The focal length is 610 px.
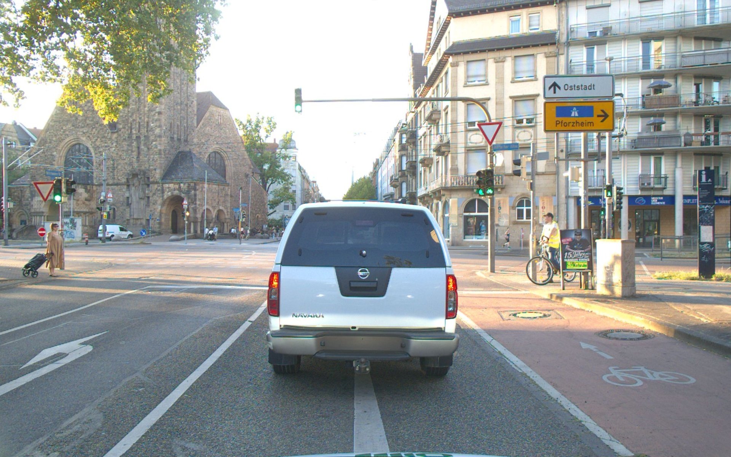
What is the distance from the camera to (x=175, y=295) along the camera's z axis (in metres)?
13.2

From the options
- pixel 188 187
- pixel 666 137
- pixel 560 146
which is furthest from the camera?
pixel 188 187

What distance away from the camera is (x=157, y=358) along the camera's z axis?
7.10 metres

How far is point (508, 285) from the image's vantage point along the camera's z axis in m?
15.5

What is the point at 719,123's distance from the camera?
46.6m

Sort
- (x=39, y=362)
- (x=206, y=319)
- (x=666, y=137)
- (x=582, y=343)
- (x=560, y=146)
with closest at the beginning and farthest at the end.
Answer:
(x=39, y=362) → (x=582, y=343) → (x=206, y=319) → (x=666, y=137) → (x=560, y=146)

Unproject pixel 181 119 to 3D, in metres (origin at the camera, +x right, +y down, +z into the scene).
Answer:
(-24.70, -13.10, 79.94)

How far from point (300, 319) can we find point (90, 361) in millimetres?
3148

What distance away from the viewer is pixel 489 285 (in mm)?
15756

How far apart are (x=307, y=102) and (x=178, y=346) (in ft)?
50.1

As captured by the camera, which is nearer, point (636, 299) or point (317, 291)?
point (317, 291)

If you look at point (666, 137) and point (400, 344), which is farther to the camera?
point (666, 137)

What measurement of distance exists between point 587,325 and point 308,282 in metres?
5.41

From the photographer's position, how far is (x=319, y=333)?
5.44 metres

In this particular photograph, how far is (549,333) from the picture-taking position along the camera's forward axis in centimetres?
883

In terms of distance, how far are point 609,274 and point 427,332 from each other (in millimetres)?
7650

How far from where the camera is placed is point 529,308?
36.7 feet

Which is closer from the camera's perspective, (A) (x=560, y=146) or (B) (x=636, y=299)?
(B) (x=636, y=299)

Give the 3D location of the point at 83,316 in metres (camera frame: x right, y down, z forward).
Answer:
(-5.03, 1.53, 10.72)

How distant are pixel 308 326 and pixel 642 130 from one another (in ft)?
153

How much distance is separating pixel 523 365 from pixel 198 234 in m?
70.9

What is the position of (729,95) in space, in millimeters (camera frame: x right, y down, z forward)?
(27337, -9426, 46990)

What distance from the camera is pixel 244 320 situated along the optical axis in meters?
9.82
